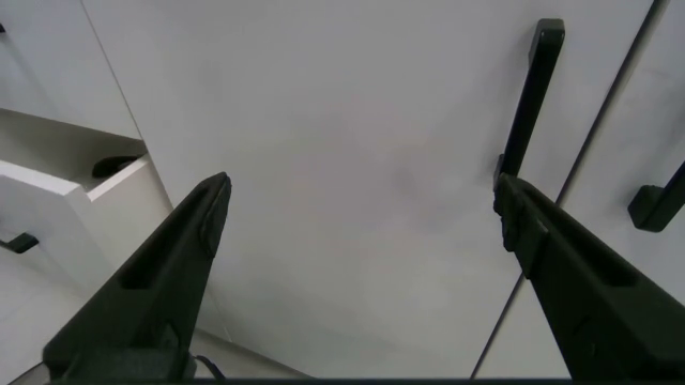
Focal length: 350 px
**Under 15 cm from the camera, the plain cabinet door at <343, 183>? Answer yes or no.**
No

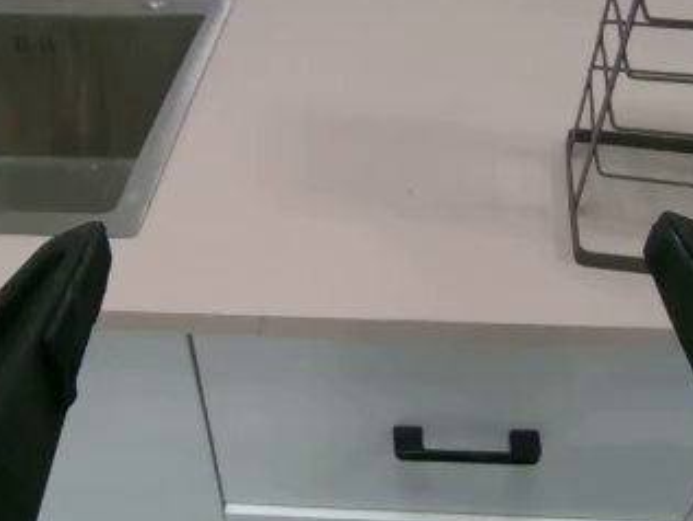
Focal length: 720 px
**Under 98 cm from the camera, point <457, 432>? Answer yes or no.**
Yes

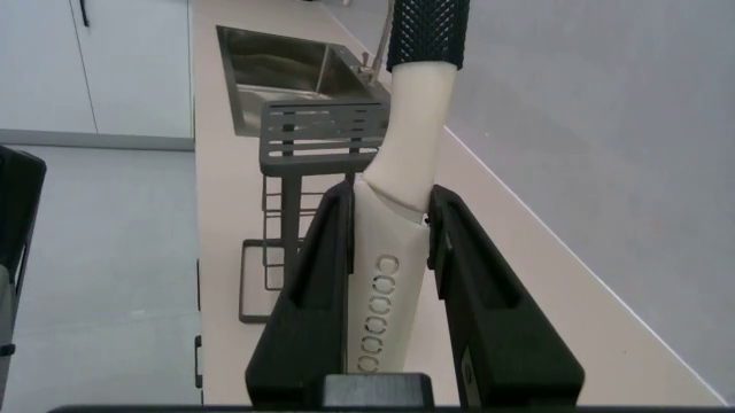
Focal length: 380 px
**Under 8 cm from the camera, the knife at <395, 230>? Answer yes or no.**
No

